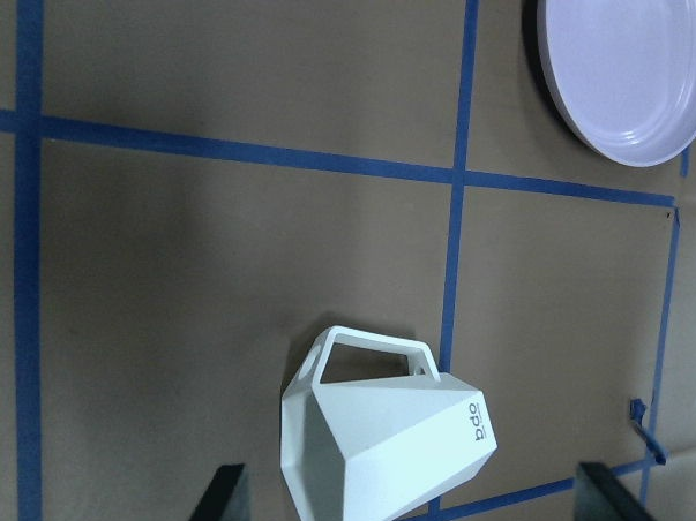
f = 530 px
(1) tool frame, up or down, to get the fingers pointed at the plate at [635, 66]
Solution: up
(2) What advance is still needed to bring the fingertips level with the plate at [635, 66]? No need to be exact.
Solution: 28 centimeters
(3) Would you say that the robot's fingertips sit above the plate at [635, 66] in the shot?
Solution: no
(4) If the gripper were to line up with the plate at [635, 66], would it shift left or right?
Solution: right
